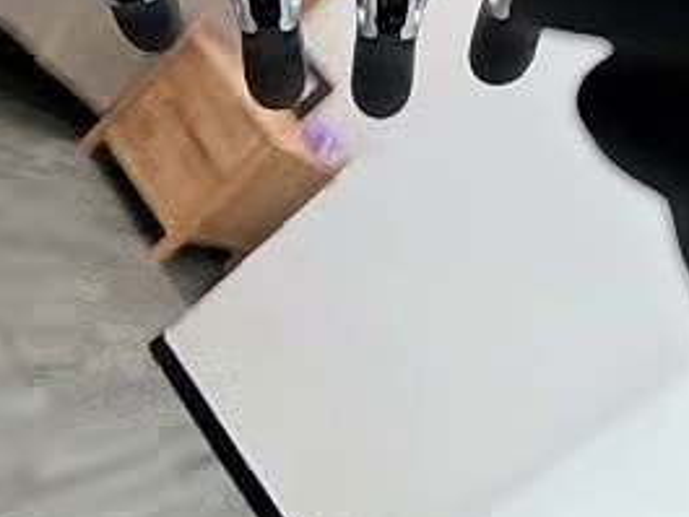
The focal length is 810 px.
Input: I need to know: is the spot at pixel 227,463 over 95 cm from the camera?
Output: yes
Input: What is the depth value of the spot at pixel 344,336 (cm)? Digits only.
Output: 142
Input: Is the spot at pixel 414,302 more than 250 cm from where the picture was taken?
Output: no
